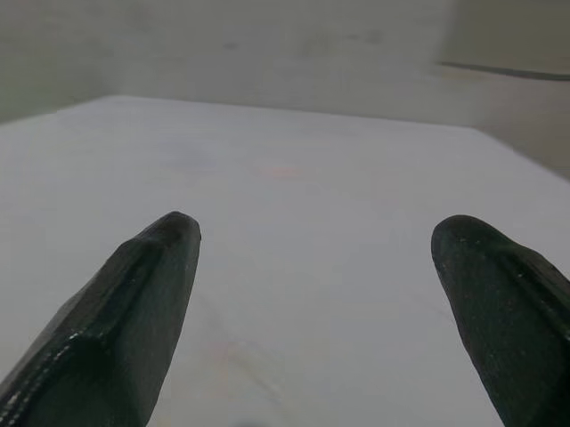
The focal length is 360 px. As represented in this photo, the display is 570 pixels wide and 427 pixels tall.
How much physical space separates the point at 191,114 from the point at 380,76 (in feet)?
1.412

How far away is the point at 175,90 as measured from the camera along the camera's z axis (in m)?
0.843

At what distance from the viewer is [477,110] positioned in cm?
83.1

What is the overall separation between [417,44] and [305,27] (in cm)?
24.8

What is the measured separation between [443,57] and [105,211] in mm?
790

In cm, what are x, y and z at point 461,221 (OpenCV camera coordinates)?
(4.6, 0.3, 9.4)

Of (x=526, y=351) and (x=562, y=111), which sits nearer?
(x=526, y=351)

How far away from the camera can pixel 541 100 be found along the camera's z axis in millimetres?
814

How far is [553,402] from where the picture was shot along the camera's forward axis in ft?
0.202

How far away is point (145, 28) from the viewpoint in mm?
795

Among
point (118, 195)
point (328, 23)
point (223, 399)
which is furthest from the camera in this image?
point (328, 23)

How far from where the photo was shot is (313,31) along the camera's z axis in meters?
0.790

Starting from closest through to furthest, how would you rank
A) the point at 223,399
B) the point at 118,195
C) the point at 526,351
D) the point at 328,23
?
the point at 526,351 < the point at 223,399 < the point at 118,195 < the point at 328,23

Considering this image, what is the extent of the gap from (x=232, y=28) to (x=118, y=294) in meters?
0.842

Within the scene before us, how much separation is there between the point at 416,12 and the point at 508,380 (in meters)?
0.873

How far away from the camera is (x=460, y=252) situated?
8.8 centimetres

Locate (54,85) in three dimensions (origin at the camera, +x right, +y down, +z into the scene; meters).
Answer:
(-0.544, -0.292, 0.855)

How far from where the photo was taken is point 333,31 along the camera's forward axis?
0.790 meters

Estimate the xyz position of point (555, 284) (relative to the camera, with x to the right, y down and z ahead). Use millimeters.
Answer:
(50, 14, 66)

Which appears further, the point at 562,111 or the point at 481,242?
the point at 562,111

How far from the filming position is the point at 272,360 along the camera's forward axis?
16.4 cm

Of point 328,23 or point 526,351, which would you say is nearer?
point 526,351

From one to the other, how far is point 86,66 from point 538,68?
1.016 meters
